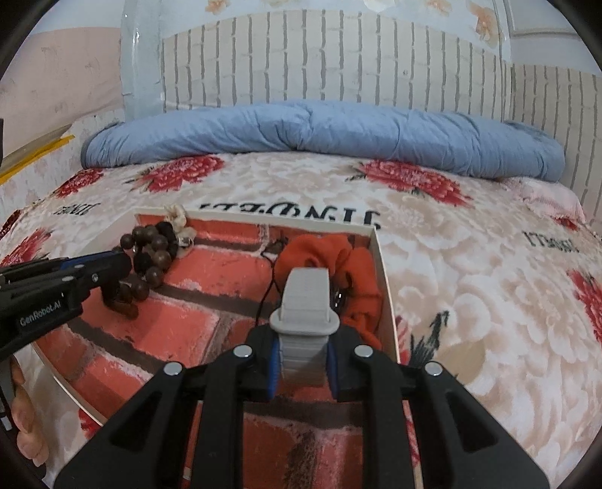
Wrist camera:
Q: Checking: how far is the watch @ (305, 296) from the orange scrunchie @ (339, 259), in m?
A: My estimate is 0.065 m.
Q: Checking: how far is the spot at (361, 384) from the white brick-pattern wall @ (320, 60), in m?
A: My estimate is 1.091 m.
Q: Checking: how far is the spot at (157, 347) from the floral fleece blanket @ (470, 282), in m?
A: My estimate is 0.304 m.
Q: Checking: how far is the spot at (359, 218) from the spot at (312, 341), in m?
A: My estimate is 0.246 m.
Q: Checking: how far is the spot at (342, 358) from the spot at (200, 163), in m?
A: My estimate is 0.597 m.
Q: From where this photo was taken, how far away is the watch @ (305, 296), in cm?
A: 9.9 cm.
